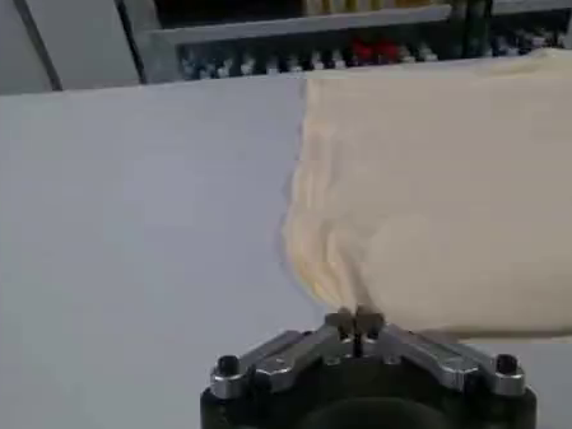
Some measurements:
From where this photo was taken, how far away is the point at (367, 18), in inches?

About 47.4 in.

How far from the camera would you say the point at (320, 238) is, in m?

Somewhere near 0.296 m.

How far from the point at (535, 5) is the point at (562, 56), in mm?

Best guess: 816 mm.

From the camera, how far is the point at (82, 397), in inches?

Depth: 8.6 in.

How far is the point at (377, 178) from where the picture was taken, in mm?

The depth is 349 mm.

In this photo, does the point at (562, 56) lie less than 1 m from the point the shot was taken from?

Yes.

